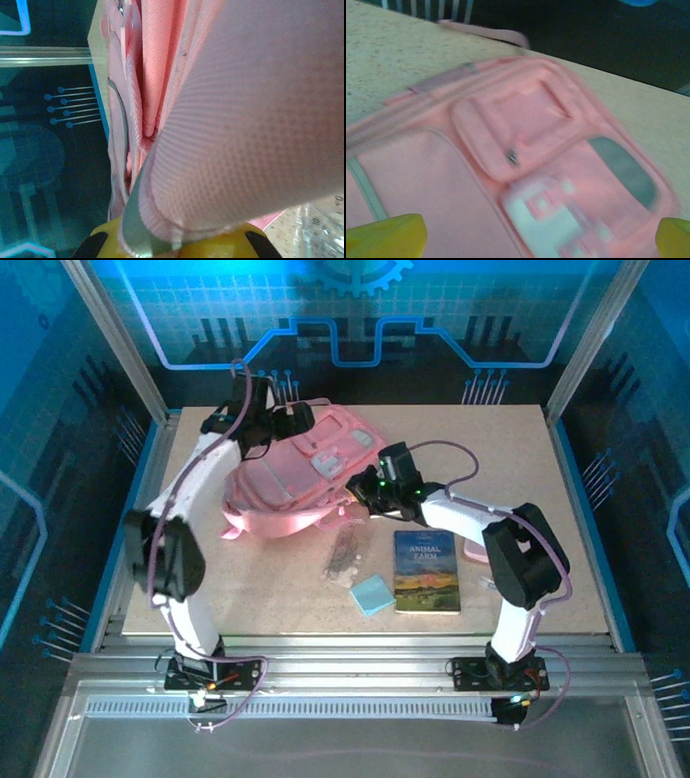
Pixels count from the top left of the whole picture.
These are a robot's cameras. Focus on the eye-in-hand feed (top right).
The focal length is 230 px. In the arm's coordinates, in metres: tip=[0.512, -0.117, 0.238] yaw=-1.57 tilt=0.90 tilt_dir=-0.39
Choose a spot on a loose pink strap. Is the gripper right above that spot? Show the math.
Loose pink strap: at (489, 33)
Going straight down, the gripper lands at: (472, 225)
Offset right in the image: about 0.007 m
Offset up in the image: about 0.292 m
Image right, in the arm's axes = (cos(yaw), sin(yaw)) = (cos(-1.57), sin(-1.57)) = (0.001, -1.000)
Image up, in the arm's axes = (-sin(yaw), cos(yaw)) = (1.000, 0.001)
Move = offset right * image right + offset up * image up = 0.007 * (0.001, -1.000) + 0.292 * (1.000, 0.001) = (0.292, -0.007) m
Target = tip + move = (0.512, -0.117) + (0.292, -0.007) = (0.804, -0.124) m
Length of the move = sqrt(0.292^2 + (-0.007)^2) = 0.292 m
Lined up (within 0.02 m)? 0.292 >= 0.02, so no
